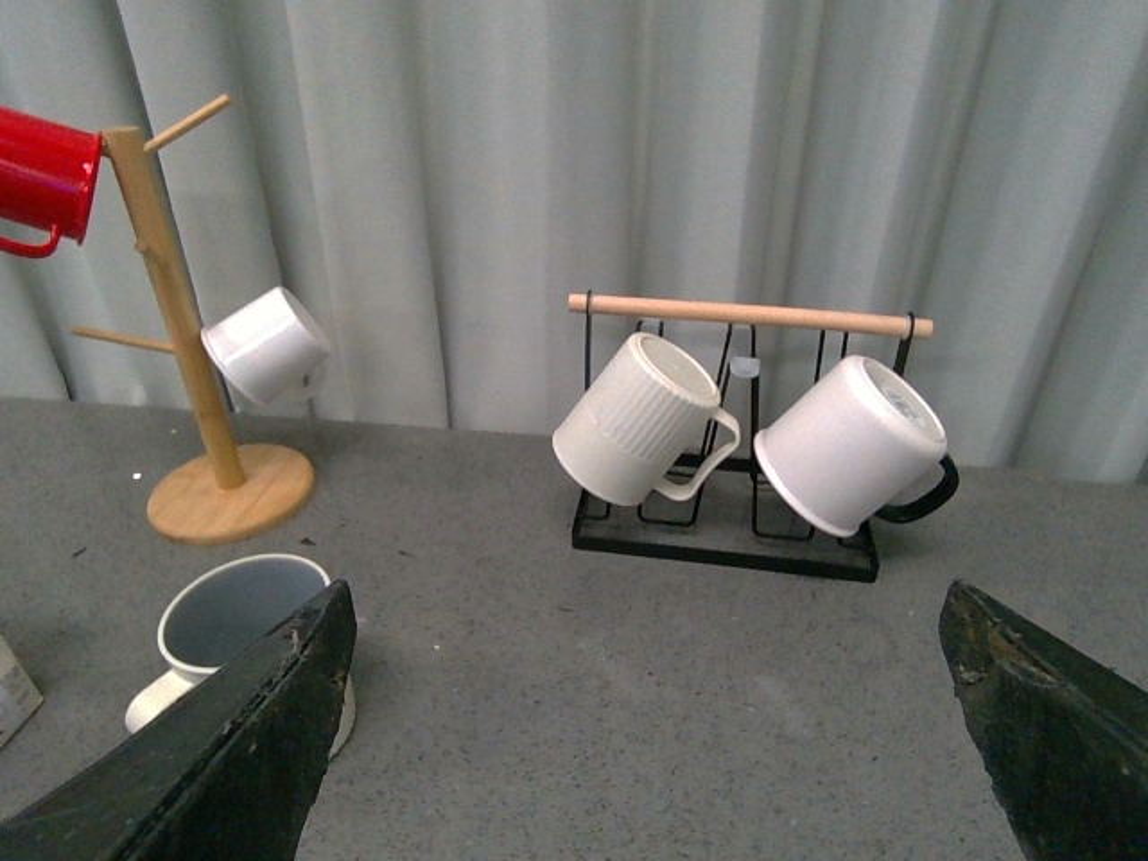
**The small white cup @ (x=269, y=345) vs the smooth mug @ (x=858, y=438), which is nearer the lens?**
The smooth mug.

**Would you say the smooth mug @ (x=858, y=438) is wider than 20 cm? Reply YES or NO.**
NO.

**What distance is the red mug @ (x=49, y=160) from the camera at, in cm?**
42.0 cm.

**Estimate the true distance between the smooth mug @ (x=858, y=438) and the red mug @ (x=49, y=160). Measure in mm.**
512 mm.

